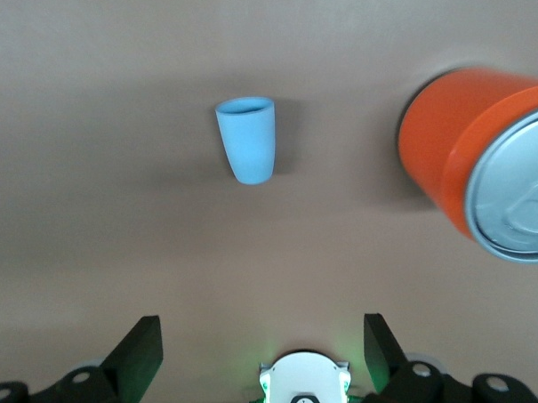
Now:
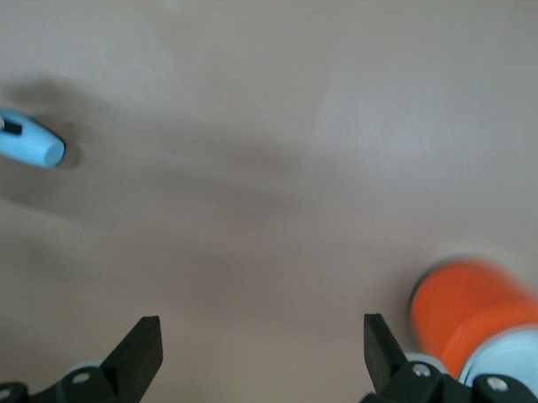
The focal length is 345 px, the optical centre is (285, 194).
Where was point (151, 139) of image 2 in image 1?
[27, 57]
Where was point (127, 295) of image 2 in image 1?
[101, 245]
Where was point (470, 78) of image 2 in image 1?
out of view
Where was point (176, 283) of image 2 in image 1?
[143, 214]
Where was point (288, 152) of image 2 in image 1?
[194, 8]
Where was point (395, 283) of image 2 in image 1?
[376, 123]
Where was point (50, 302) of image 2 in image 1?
[30, 281]
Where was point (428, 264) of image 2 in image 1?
[407, 87]
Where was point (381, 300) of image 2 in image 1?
[366, 149]
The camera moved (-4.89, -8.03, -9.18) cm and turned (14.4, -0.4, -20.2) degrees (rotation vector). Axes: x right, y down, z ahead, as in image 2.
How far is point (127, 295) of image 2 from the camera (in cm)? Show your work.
In image 1: (101, 245)
Lens distortion: small
With the camera's turn undone = (101, 245) rotated by (-14.4, 0.4, 20.2) degrees = (74, 265)
Shift in x = 74 − 127 = -53 px
Pixels from centre = 74 − 285 = -211 px
Depth = (focal length × move right − pixels from centre × move ahead) ÷ shift = (345 × (-4.89) − (-211) × (-9.18)) ÷ (-53) = (-1687.05 − 1936.98) ÷ (-53) = -3624.03 ÷ (-53) = 68.4 cm
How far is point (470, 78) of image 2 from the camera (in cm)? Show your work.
In image 1: out of view, so can't triangulate
Depth by eye ≈ 52.9 cm
